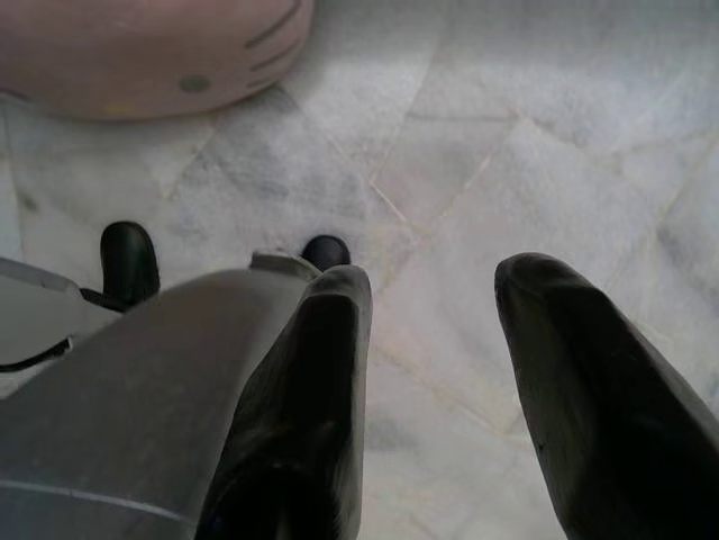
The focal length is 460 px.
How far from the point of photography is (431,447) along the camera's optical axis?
26.05 inches

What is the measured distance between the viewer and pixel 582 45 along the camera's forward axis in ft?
1.935

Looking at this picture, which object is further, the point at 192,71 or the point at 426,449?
the point at 426,449

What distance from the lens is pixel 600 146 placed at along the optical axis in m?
0.608

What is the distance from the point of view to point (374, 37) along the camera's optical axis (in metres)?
0.582

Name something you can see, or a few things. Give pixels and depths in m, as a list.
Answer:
- pillow [145, 51]: 0.386 m

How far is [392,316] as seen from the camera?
632 mm

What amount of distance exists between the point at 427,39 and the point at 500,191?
219 millimetres

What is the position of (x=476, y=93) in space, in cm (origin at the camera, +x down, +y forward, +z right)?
(-21.9, 59.4, 15.5)

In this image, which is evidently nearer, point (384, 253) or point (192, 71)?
point (192, 71)

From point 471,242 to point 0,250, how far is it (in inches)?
25.26

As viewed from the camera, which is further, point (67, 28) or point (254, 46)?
point (254, 46)

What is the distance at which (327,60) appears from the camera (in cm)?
58.4

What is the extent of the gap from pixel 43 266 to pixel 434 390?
570mm

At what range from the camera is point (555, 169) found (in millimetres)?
609

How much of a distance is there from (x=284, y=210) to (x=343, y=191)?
8.3 centimetres

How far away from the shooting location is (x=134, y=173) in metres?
0.602

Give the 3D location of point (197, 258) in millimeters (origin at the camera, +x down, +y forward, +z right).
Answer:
(-4, 619, -220)
